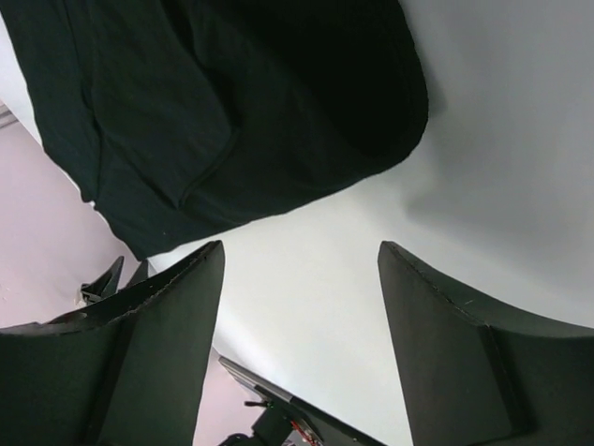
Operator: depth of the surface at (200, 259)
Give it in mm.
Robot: 120 millimetres.
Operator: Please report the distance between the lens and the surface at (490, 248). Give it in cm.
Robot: 15.1 centimetres.
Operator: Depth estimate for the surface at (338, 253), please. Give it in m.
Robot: 0.224 metres.
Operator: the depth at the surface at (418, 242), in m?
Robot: 0.175 metres.
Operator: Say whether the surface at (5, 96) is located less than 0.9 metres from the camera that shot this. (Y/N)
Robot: Y.
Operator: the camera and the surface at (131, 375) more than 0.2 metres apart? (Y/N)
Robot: N.
